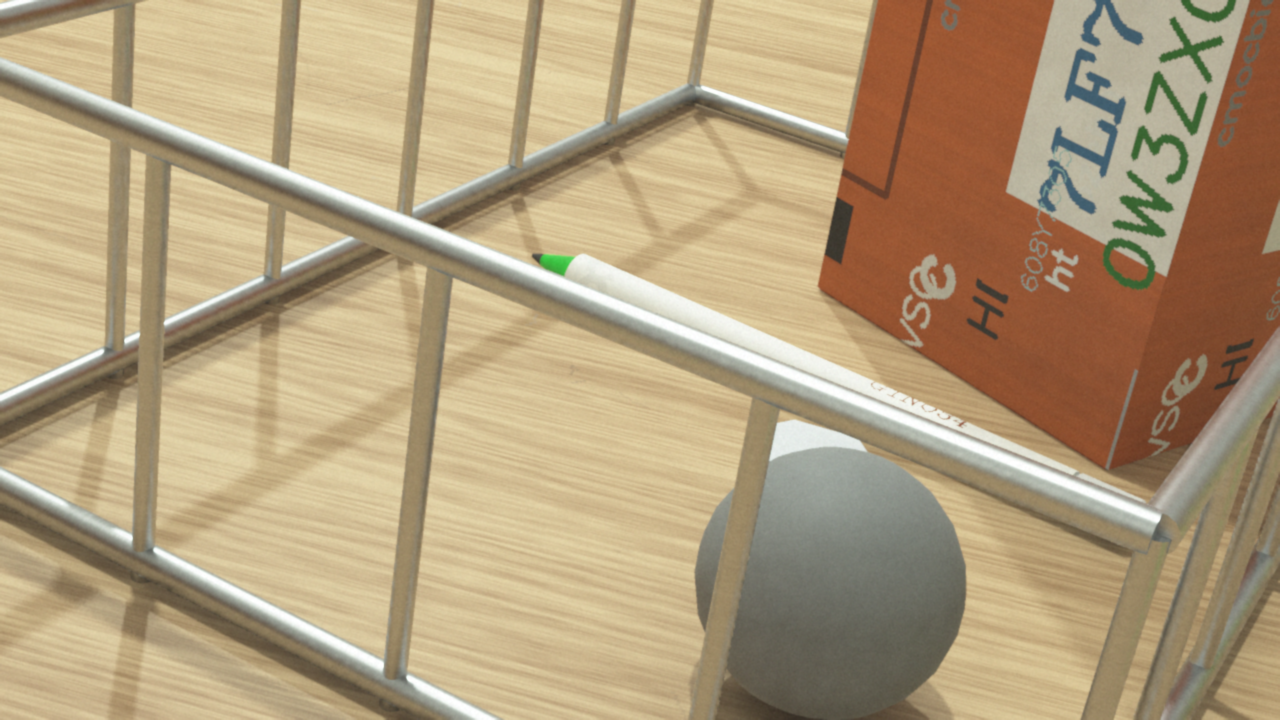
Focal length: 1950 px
What's the z-distance of the ball at (x=840, y=585) from the camera? Measure in millimetres.
287 mm.
Find the distance between the spot at (x=581, y=558) and the camera. Measure in millimetres.
343 mm.
At what distance from the camera does the spot at (x=851, y=453) appear? Measure in millimetres.
304 mm.
what is the distance from camera to the spot at (x=893, y=251) minus the distance to the spot at (x=422, y=572)
Measure in millimetres.
106 mm.
